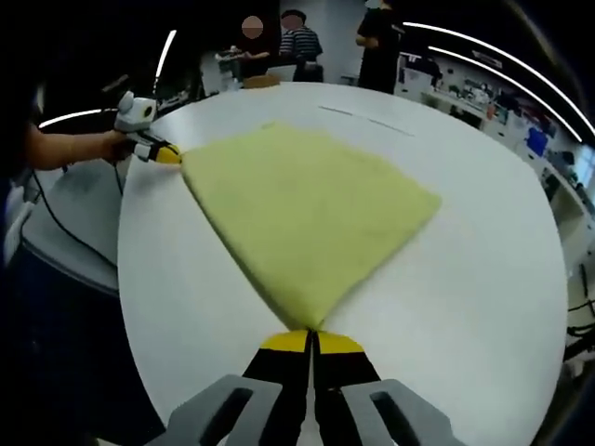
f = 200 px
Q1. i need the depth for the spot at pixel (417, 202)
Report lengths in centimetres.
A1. 19.9 centimetres

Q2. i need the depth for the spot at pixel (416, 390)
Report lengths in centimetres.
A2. 8.7 centimetres

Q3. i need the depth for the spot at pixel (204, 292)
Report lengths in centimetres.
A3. 14.2 centimetres

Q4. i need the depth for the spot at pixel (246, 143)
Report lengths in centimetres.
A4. 31.3 centimetres

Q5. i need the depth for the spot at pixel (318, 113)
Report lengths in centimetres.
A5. 43.5 centimetres

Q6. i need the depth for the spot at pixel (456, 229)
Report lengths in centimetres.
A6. 17.3 centimetres

